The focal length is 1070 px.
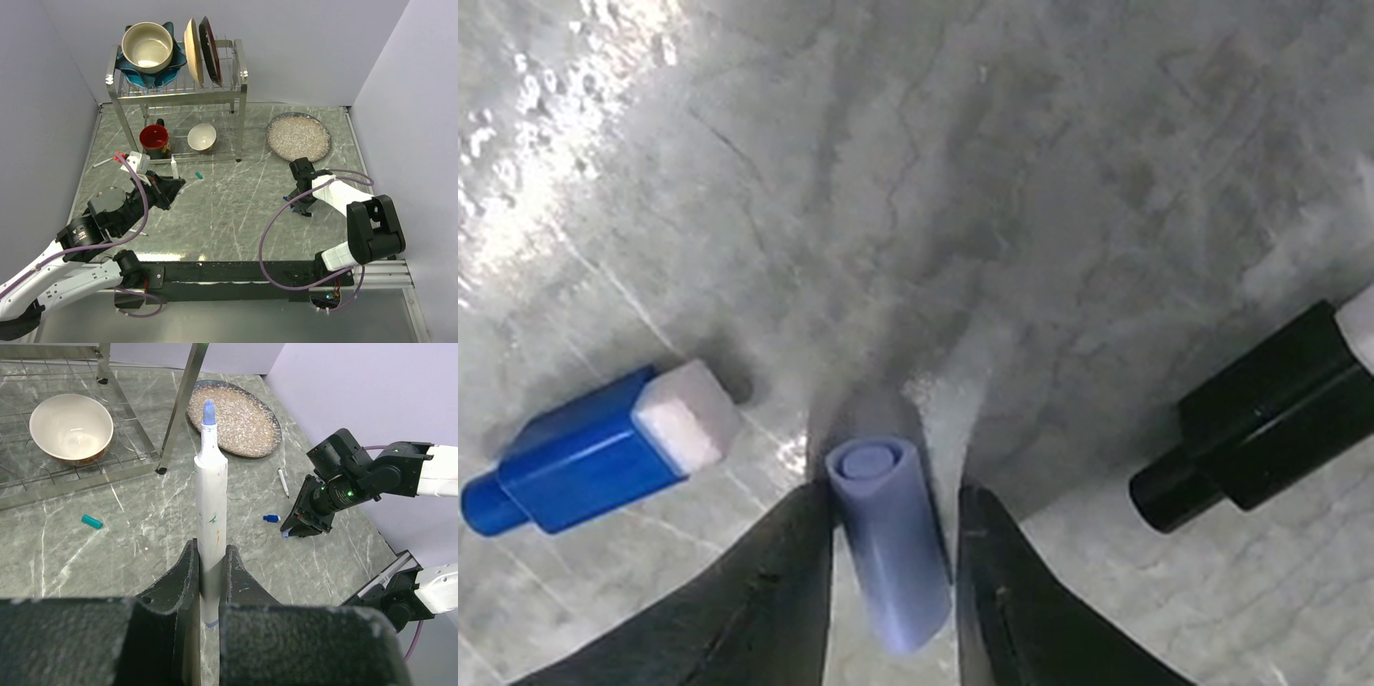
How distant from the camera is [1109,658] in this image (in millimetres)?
86

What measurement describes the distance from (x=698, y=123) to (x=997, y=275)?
0.039m

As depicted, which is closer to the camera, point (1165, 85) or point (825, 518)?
point (1165, 85)

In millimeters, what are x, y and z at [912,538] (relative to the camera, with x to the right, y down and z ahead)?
(0, 27, 145)

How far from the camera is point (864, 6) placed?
11.4 cm

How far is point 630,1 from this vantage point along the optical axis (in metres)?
0.116

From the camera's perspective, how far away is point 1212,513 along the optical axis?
0.145 m

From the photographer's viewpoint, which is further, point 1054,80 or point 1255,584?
point 1255,584

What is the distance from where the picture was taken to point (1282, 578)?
150mm

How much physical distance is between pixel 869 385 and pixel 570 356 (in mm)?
40

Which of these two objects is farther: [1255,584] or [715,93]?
[1255,584]

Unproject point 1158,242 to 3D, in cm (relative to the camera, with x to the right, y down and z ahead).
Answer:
(2.8, -1.2, 12.5)

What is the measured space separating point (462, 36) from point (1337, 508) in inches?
4.86

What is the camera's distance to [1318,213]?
0.396 feet

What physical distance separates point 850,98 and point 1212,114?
0.039 m

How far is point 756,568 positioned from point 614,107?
0.055m

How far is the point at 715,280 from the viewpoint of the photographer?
0.133 meters

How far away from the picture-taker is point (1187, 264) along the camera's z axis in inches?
4.96

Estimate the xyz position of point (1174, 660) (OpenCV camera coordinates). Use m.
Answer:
(0.039, 0.049, 0.161)

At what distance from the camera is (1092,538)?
149mm
